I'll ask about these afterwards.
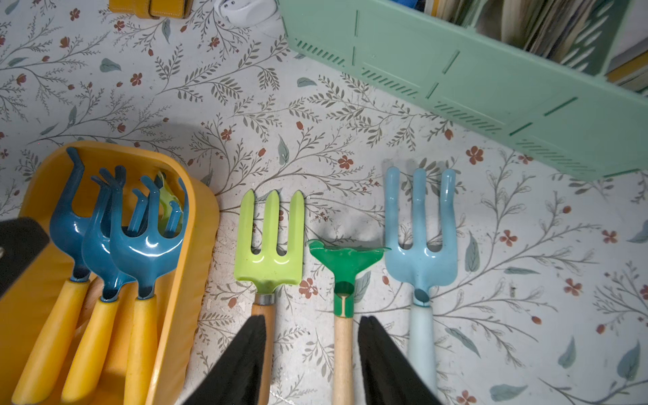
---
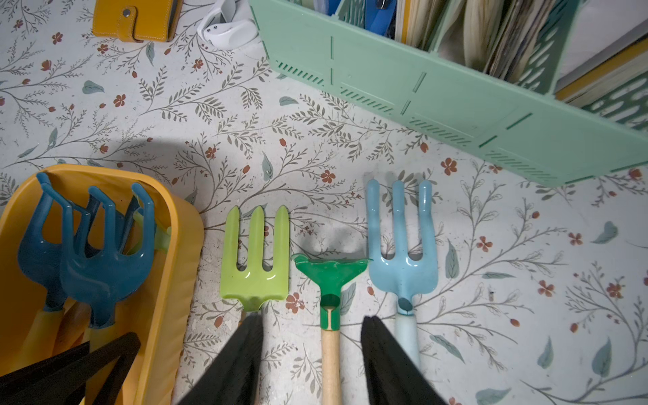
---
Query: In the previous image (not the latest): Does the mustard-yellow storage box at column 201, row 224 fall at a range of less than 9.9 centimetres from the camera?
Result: no
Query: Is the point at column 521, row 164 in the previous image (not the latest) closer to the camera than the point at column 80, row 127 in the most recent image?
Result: yes
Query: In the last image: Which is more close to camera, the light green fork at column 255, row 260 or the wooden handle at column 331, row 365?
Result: the wooden handle
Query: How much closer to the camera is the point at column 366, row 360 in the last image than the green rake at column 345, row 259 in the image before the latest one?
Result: 13.3 centimetres
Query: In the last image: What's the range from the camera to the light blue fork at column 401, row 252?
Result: 22.8 centimetres
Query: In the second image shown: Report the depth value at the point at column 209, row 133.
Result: 27.4 centimetres
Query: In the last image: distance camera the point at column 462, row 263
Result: 22.8 centimetres
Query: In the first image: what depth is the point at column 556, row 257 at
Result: 21.2 centimetres
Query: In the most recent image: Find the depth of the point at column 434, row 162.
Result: 24.8 centimetres
